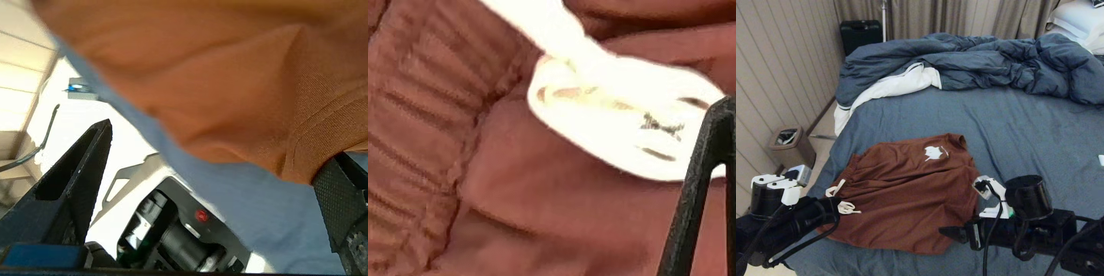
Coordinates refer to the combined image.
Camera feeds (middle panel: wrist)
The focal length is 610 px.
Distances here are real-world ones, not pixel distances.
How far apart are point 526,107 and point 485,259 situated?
0.148 feet

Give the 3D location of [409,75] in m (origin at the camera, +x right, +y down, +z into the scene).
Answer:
(-0.037, -0.017, 0.179)

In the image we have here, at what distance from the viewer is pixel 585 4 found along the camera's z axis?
0.19 meters

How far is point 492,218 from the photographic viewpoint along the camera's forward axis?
0.19 meters

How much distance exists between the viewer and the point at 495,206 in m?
0.18

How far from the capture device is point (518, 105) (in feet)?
0.60

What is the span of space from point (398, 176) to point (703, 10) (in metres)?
0.10

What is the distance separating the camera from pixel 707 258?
19.7cm

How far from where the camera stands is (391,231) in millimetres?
180

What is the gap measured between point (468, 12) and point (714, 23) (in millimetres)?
72

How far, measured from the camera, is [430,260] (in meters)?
0.18

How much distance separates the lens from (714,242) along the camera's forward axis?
19.8cm

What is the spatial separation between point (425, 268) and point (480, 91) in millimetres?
52

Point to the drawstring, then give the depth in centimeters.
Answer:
(583, 80), 15.0 centimeters

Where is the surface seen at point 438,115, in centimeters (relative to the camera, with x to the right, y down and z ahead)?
(-3.0, -0.6, 18.1)
